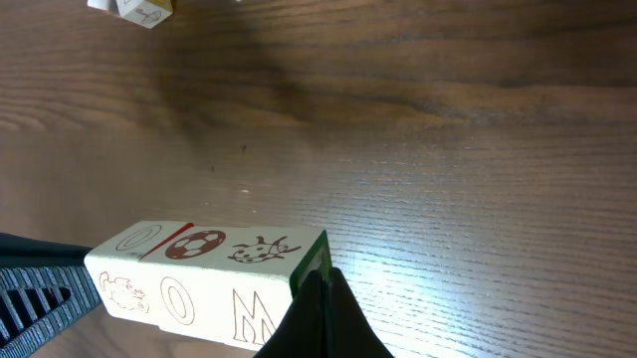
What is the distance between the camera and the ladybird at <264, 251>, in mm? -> 104 millimetres.
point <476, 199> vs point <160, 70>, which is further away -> Point <160, 70>.
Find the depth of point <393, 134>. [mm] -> 207 millimetres.
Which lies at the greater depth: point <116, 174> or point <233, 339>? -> Point <116, 174>.
